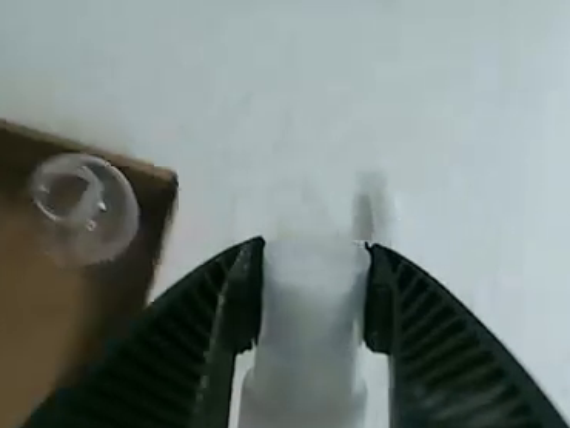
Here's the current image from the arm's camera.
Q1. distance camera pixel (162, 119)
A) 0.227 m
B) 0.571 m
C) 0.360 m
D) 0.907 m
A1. C)

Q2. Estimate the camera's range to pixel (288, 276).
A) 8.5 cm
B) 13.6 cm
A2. B)

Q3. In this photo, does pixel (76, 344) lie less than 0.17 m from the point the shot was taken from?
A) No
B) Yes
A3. A)

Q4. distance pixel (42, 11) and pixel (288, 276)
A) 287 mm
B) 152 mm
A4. A)

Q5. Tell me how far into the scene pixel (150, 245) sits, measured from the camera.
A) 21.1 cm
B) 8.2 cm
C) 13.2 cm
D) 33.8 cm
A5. D)

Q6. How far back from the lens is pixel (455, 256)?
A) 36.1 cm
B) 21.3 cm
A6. A)

